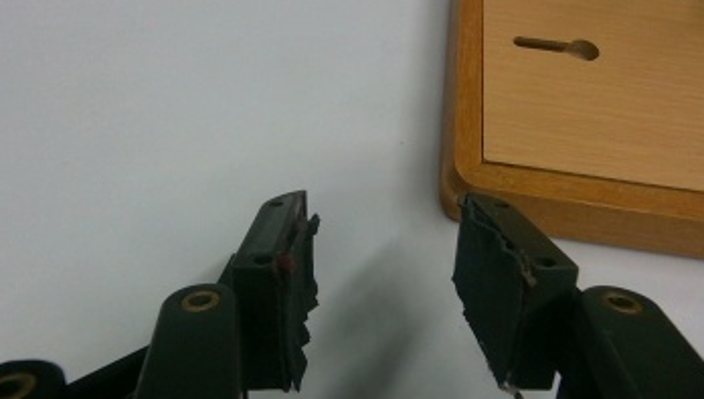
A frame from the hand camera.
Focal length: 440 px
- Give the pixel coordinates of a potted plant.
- I don't see the potted plant anywhere in the frame.
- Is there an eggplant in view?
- nope
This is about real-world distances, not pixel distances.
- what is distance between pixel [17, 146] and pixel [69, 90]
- 2.7cm
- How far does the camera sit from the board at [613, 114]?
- 13.0cm
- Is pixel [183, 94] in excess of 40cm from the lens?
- nope
